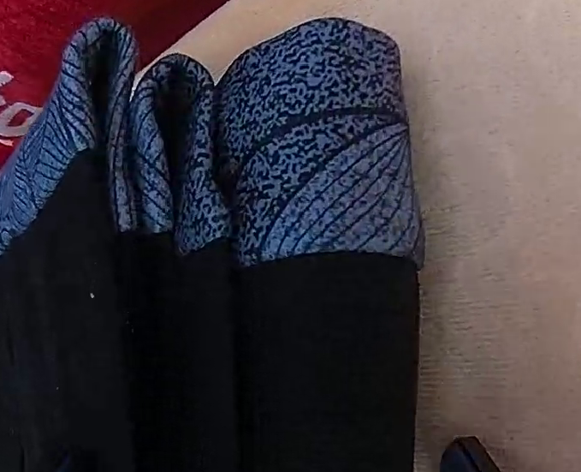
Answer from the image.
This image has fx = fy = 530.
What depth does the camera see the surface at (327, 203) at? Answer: 9.5 centimeters from the camera.
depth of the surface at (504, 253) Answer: 9.8 centimeters from the camera.
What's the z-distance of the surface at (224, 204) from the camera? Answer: Looks like 10.3 centimeters.
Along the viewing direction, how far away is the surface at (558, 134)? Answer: Somewhere near 9.2 centimeters.
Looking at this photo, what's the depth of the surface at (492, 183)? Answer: The surface at (492, 183) sits about 10.2 centimeters away.
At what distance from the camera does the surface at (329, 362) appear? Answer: 9.1 centimeters.
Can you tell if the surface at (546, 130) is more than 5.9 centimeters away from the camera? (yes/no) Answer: Yes.
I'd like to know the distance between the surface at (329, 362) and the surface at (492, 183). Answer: 4.9 centimeters or so.
